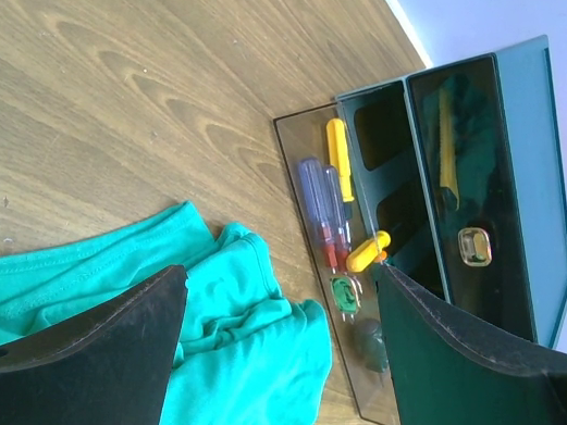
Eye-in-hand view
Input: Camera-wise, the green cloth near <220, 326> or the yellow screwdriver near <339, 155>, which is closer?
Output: Closer: the green cloth
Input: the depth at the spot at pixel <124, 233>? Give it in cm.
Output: 26.9 centimetres from the camera.
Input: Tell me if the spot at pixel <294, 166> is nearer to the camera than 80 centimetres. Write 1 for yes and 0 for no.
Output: 1
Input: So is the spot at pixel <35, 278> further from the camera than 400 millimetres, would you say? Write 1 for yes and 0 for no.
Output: 0
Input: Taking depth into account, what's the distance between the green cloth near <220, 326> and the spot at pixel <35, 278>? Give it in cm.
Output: The distance is about 11.9 centimetres.
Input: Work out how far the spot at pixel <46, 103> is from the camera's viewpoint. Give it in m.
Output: It's roughly 0.242 metres from the lens.
